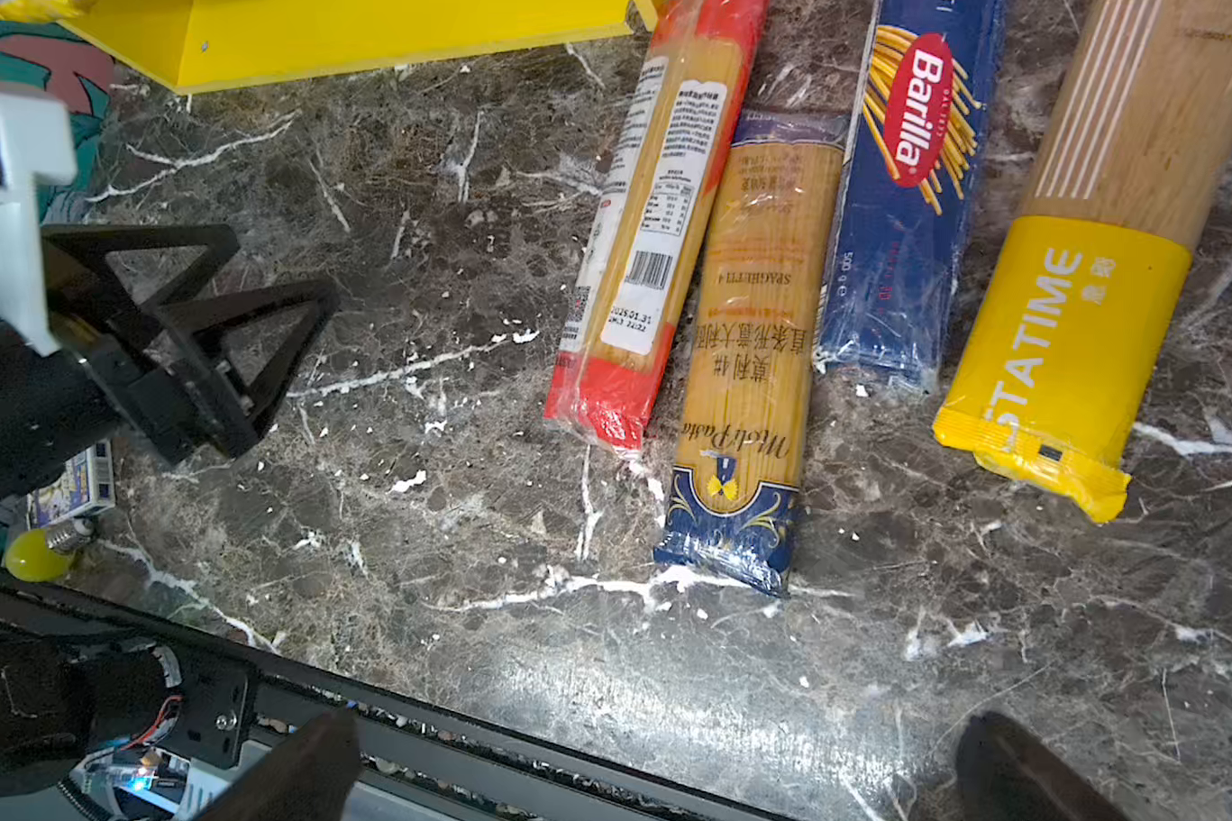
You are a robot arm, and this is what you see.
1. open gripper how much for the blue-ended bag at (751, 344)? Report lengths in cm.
Looks like 7.1 centimeters.
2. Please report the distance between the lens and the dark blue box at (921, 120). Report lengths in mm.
It's about 324 millimeters away.
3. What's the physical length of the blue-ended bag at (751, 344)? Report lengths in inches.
My estimate is 10.2 inches.
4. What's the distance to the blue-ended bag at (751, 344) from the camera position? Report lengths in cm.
Its depth is about 34.9 centimeters.
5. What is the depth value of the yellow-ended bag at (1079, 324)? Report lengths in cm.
Estimated at 30.0 centimeters.
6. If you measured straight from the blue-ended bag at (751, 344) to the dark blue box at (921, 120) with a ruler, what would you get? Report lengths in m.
I get 0.143 meters.
